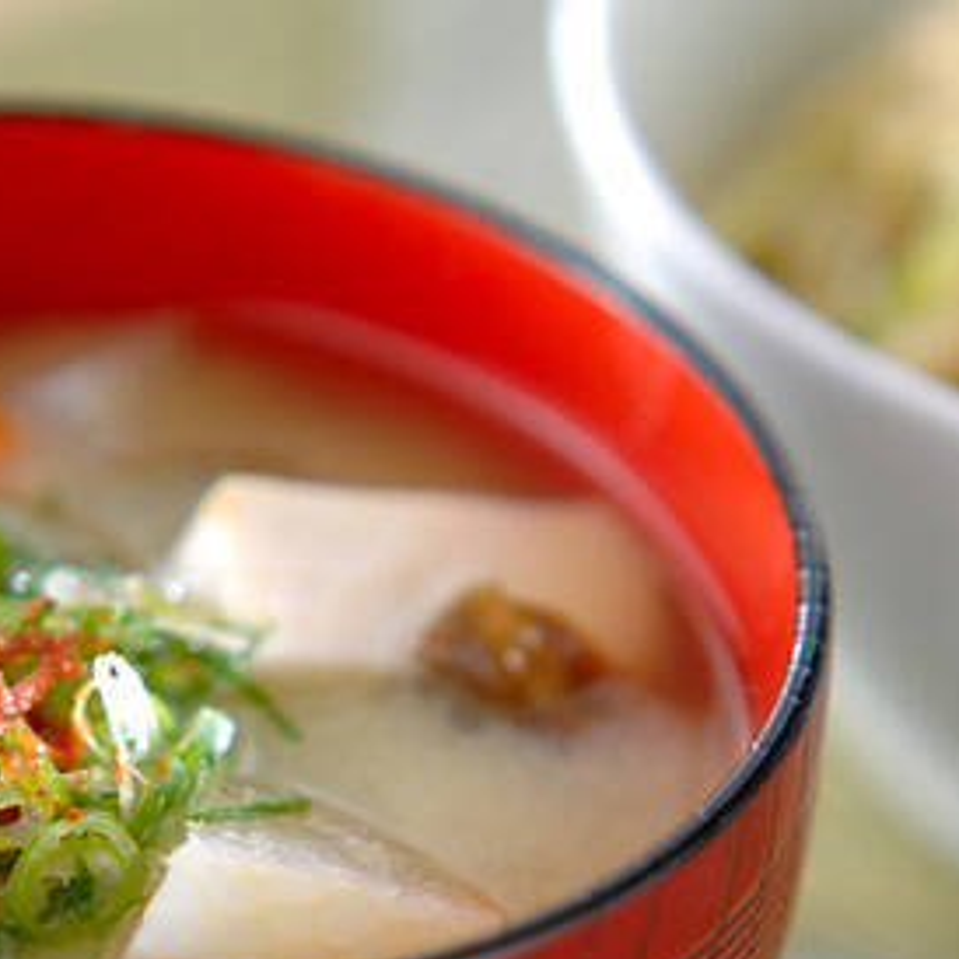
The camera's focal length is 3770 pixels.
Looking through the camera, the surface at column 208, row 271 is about 344mm away.
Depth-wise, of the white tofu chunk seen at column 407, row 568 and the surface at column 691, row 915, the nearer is the surface at column 691, row 915.
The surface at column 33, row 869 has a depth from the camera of 271mm.
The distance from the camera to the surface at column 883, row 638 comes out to 364mm.
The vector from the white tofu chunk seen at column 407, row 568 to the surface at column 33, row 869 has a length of 62mm.
